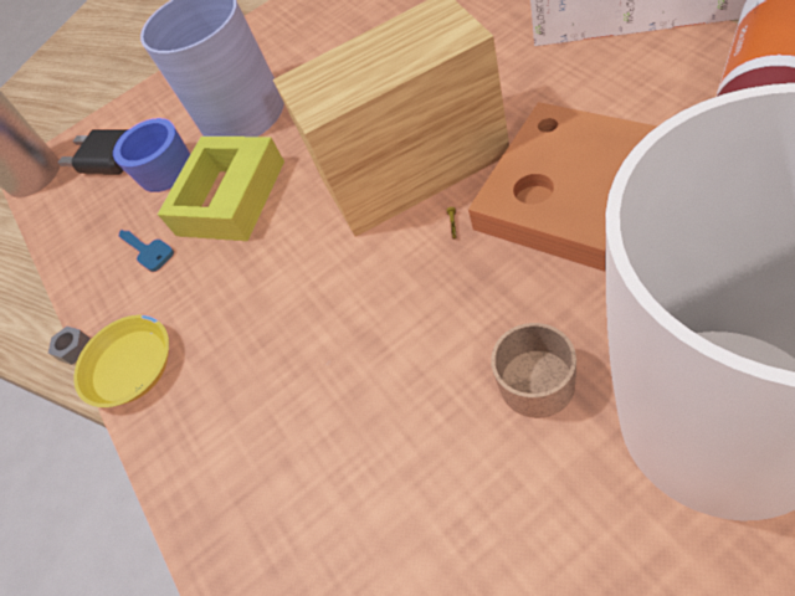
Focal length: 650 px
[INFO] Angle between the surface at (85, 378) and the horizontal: 59 degrees
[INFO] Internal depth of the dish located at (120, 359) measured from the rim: 8 mm
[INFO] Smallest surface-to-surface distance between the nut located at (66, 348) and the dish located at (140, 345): 6 mm
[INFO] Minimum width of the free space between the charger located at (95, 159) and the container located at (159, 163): 13 mm
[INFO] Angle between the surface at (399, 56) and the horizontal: 0 degrees
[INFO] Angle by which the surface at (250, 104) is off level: 90 degrees
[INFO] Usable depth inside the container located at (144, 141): 23 mm
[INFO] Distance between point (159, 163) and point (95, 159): 69 mm
